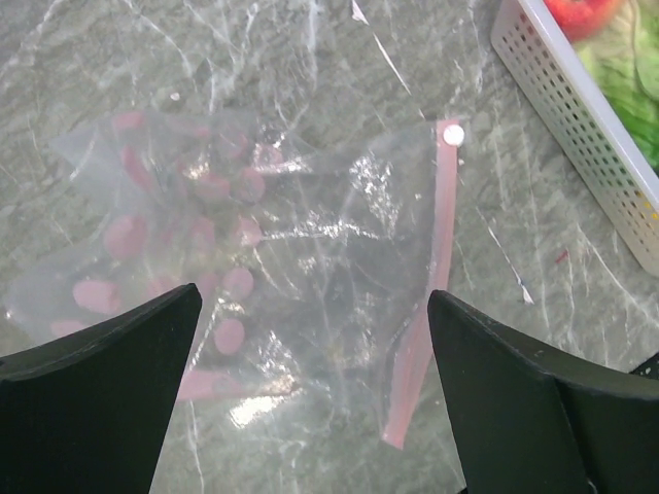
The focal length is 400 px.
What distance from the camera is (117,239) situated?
0.336m

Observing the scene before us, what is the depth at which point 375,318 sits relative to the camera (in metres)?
0.356

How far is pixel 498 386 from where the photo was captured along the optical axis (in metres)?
0.089

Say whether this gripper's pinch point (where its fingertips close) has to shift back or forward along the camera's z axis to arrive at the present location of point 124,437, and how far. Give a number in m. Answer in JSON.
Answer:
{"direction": "back", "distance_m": 0.052}

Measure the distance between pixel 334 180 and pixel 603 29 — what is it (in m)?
0.236

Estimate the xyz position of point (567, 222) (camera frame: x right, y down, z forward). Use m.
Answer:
(0.225, -0.025, 0.375)

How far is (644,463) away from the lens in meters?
0.052

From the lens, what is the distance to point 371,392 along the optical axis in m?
0.355

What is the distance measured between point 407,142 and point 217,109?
168 millimetres

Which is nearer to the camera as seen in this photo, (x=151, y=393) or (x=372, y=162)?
(x=151, y=393)

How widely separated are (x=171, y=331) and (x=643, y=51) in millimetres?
363

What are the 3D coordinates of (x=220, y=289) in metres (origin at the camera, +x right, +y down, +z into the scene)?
(-0.091, 0.034, 0.343)

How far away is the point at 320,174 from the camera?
35.3 centimetres

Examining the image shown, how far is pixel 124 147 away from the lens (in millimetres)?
337

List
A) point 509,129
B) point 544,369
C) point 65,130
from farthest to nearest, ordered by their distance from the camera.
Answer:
1. point 509,129
2. point 65,130
3. point 544,369

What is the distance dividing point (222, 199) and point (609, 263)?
14.26 inches

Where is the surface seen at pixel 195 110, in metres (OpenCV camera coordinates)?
(-0.114, -0.119, 0.343)

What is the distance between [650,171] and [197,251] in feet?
1.117

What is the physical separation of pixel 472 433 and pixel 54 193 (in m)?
0.361

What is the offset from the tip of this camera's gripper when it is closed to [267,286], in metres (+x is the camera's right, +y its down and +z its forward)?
(-0.046, 0.014, 0.198)

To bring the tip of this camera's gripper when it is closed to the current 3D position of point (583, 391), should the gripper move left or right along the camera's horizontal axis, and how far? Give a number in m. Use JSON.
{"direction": "right", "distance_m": 0.045}

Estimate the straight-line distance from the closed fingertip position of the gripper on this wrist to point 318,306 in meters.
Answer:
0.205

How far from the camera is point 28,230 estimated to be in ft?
1.079

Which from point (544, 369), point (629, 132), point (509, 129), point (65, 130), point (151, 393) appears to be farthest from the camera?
point (509, 129)

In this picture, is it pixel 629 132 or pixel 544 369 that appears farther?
pixel 629 132

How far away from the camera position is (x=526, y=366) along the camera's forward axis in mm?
80

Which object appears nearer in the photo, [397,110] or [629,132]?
[629,132]
